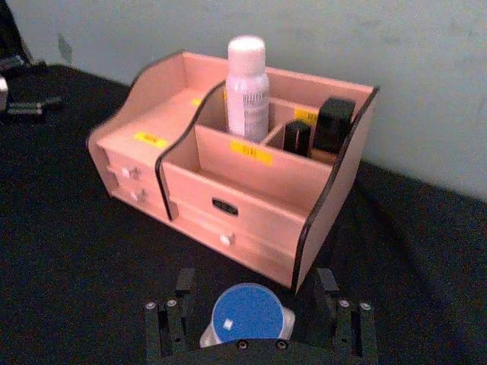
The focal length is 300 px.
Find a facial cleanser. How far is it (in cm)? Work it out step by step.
Position in the image: (248, 84)
Opposite edges: (226, 88), (268, 88)
Apparent size = 268 − 226 = 42 px
Real size ≈ 4.2 cm
Depth = focal length × real size / apparent size = 300 × 4.2 / 42 = 30.0 cm
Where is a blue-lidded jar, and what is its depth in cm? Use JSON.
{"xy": [248, 312], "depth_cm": 22.1}
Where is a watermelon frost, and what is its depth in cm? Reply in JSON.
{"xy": [333, 121], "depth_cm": 26.2}
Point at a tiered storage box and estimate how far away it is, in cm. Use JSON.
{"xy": [228, 190], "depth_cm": 27.4}
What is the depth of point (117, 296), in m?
0.297
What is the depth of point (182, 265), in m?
0.321
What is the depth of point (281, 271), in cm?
30.3
